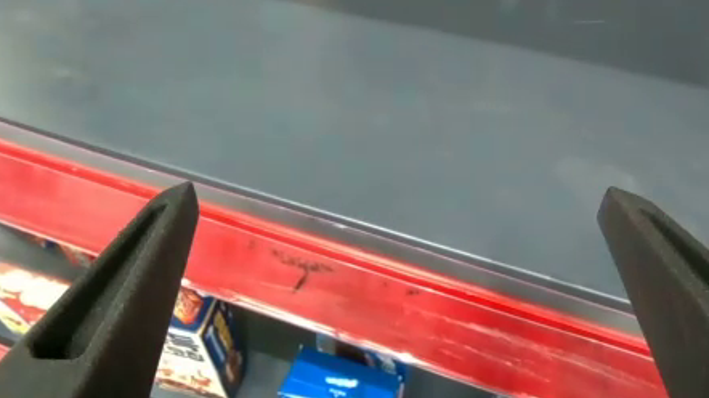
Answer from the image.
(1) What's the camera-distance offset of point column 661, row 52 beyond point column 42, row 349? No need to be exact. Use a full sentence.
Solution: With point column 42, row 349 set to zero depth, point column 661, row 52 sits at 20 cm.
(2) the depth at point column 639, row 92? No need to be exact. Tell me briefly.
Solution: Point column 639, row 92 sits 25 cm from the camera.
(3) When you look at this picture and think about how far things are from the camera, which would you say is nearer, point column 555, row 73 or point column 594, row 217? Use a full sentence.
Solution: Weighing point column 555, row 73 against point column 594, row 217 for camera distance, the nearer is point column 594, row 217.
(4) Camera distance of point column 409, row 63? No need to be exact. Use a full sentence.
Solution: The distance from the camera to point column 409, row 63 is 27 cm.
